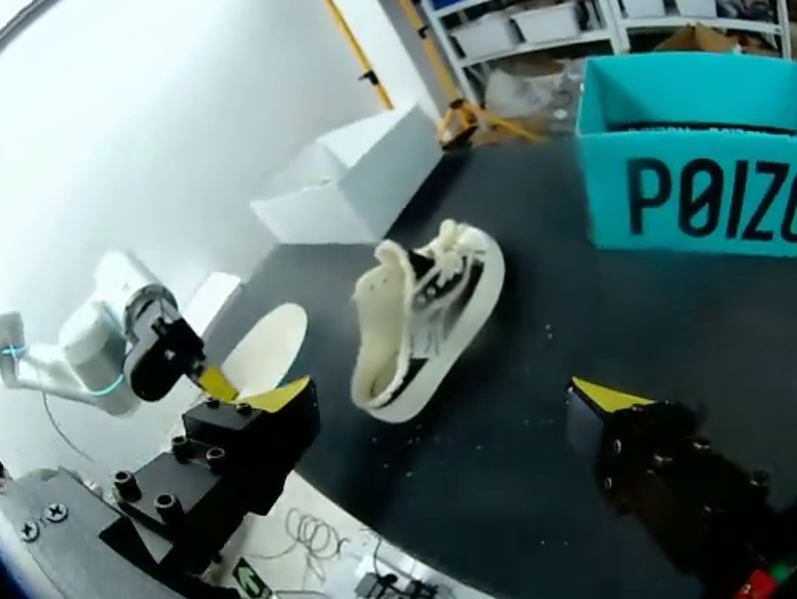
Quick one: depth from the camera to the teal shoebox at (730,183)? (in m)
Estimated at 0.235m.

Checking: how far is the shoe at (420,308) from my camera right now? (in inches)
About 13.0in.

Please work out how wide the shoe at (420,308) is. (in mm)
I'd say 143mm.

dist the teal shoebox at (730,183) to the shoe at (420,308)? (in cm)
Just about 34.0cm.

